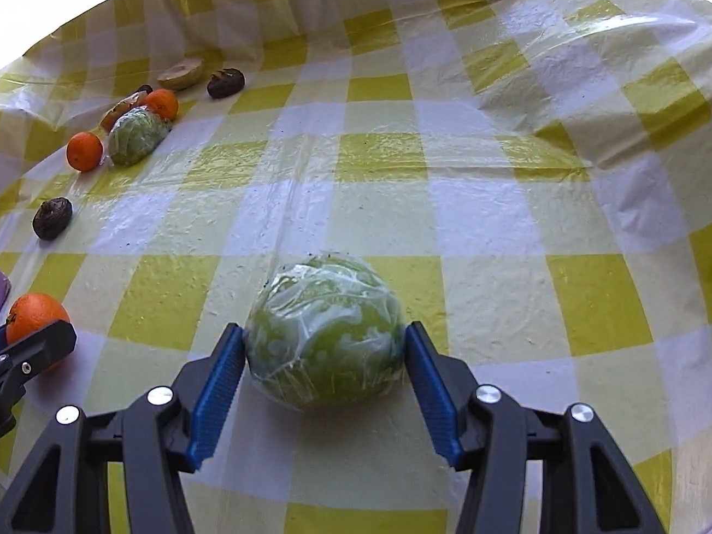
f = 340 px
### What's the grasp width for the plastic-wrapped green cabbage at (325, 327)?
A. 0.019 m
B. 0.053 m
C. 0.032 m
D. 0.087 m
B.

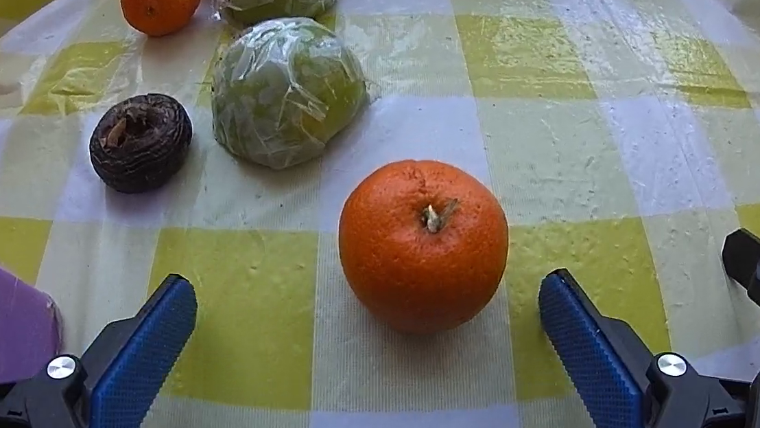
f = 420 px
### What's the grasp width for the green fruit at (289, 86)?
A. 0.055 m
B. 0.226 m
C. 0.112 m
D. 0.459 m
A.

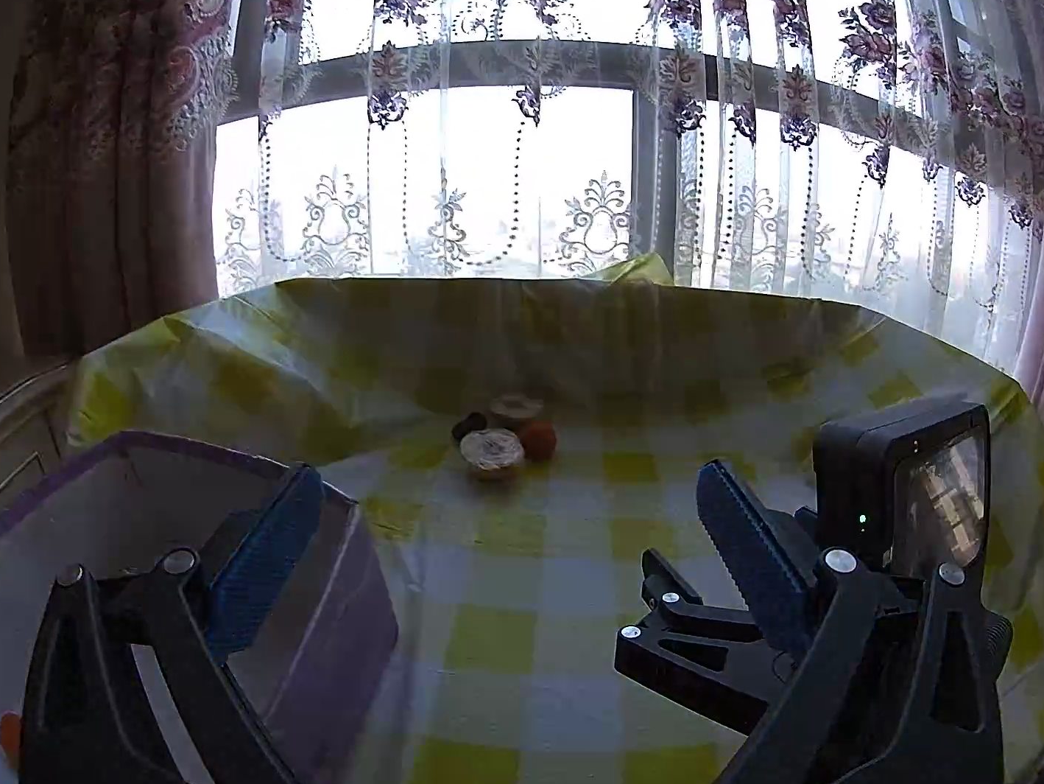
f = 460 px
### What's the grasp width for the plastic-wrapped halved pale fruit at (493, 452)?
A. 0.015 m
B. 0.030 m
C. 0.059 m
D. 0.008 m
C.

